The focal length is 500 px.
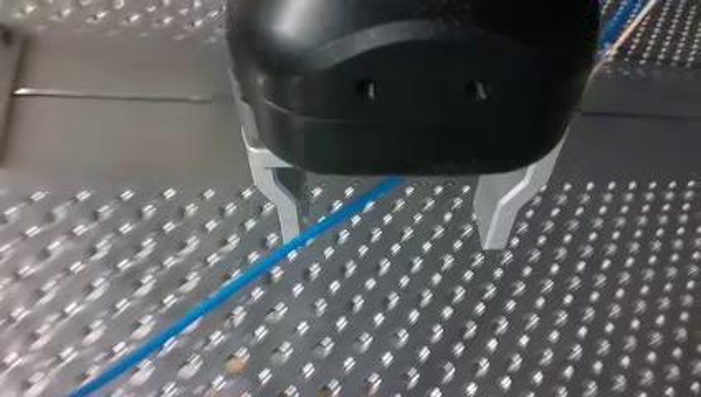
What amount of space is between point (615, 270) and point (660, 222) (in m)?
0.069

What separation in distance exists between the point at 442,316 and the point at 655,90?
331 millimetres

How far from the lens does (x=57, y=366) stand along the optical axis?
208mm

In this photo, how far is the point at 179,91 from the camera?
305mm

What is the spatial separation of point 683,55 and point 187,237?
509 mm

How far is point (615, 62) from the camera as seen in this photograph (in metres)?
0.458

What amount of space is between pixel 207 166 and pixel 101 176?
53mm

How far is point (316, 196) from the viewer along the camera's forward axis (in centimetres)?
28.9

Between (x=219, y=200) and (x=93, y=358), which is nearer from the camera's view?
(x=93, y=358)

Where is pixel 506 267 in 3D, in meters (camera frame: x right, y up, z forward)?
(0.089, -0.031, 0.297)

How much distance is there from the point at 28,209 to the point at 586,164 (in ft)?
1.146

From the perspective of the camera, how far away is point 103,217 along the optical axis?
248mm

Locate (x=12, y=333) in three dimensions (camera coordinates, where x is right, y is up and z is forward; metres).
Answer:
(-0.143, -0.050, 0.210)

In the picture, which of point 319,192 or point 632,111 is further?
point 632,111

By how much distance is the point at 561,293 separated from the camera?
29.7 centimetres

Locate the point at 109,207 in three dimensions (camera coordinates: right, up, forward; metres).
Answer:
(-0.123, 0.003, 0.252)

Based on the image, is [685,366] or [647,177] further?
[647,177]

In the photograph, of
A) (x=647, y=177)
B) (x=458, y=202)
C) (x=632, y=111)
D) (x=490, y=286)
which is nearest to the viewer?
(x=490, y=286)

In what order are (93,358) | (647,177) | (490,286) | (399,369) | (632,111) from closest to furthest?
(93,358)
(399,369)
(490,286)
(647,177)
(632,111)

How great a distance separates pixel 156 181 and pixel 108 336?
85 millimetres

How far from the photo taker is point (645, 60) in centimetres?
47.4

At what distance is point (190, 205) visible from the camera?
264 millimetres

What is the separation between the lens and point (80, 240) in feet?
0.784
